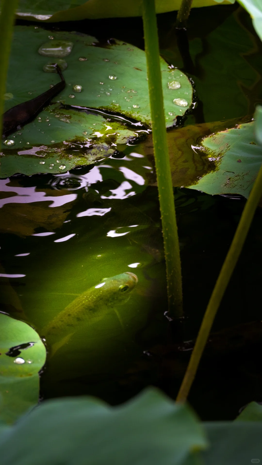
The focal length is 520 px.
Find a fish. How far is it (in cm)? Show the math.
Position in the image: (90, 308)
Edge pixels: (46, 340), (135, 275)
Size in pixels = √((135 − 46)² + (340 − 275)²) = 110 px
Physical size ≈ 15.0 cm
Distance from the camera = focal length × physical size ÷ size in pixels = 520 × 15.0 ÷ 110 = 70.9 cm
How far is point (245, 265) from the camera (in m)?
0.75
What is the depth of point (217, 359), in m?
0.64
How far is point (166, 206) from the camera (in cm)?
58.7
